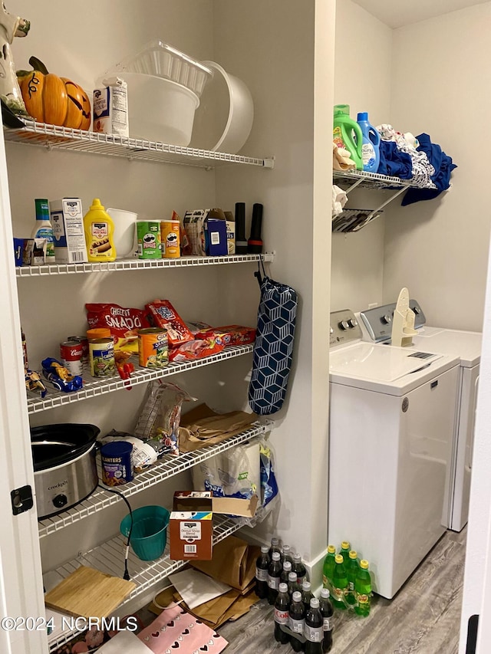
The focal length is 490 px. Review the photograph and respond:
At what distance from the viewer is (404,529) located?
6.90 feet

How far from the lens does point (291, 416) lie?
6.92 ft

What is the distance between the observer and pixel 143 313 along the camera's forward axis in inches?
75.7

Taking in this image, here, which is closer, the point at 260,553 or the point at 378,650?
the point at 378,650

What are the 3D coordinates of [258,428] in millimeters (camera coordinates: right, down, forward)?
(54, 439, 2119)

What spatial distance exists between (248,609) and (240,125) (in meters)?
1.97

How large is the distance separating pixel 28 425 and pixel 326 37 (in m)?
1.70

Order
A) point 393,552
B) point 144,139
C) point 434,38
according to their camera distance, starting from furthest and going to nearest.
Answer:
point 434,38 → point 393,552 → point 144,139

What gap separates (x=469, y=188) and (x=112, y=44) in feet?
7.16

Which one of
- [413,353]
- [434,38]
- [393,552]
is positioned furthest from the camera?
[434,38]

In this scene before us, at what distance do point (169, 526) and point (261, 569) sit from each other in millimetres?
566

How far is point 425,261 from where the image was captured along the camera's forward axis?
3176mm

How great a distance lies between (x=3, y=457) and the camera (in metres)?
1.05

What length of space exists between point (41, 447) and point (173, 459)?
1.57 feet

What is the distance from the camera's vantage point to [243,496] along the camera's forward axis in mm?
2010

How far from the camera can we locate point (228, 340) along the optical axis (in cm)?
201

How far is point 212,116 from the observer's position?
2.07 metres

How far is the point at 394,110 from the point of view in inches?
124

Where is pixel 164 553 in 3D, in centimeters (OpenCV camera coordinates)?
(-30, 86, 185)

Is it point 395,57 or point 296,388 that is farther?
point 395,57

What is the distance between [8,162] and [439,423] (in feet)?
6.70

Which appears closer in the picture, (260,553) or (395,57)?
(260,553)

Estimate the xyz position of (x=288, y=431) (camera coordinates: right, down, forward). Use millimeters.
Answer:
(184, 451, 2131)
